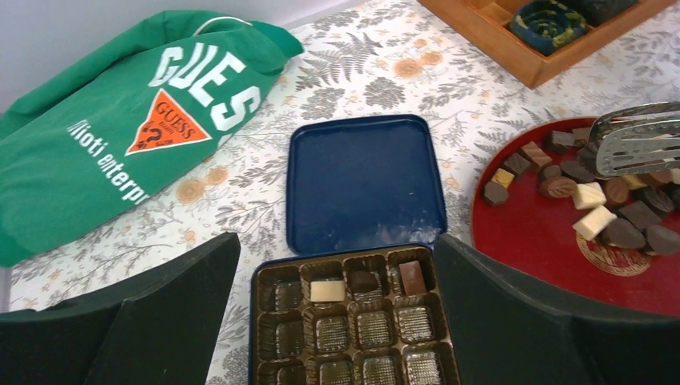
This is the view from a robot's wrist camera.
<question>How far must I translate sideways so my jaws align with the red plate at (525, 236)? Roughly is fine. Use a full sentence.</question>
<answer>The TCP must translate sideways to align with the red plate, by 20 centimeters right.</answer>
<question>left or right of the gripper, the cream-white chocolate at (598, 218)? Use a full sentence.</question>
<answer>The cream-white chocolate at (598, 218) is positioned to the gripper's right.</answer>
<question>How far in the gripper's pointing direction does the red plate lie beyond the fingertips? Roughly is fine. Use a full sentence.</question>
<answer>Along the gripper's pointing direction, the red plate lies ahead of the fingertips by 13 centimeters.</answer>
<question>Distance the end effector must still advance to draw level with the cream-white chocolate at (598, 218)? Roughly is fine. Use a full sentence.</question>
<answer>In the gripper's forward direction, the gap from the tips to the cream-white chocolate at (598, 218) measures 13 centimeters.</answer>
